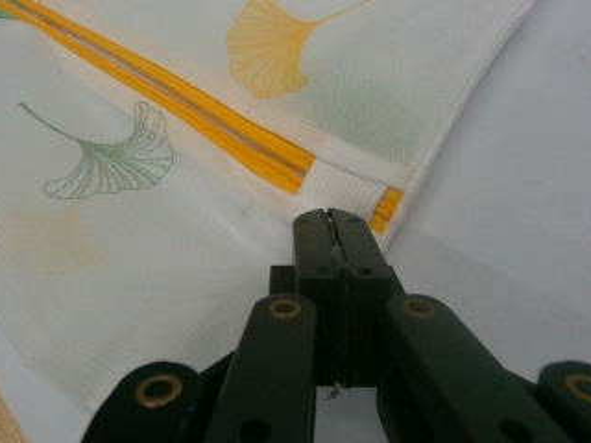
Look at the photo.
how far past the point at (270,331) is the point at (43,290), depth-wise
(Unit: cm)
6.3 cm
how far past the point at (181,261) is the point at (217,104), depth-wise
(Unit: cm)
2.1 cm
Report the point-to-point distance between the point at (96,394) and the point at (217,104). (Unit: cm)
9.1 cm
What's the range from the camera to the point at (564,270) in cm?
9.5 cm
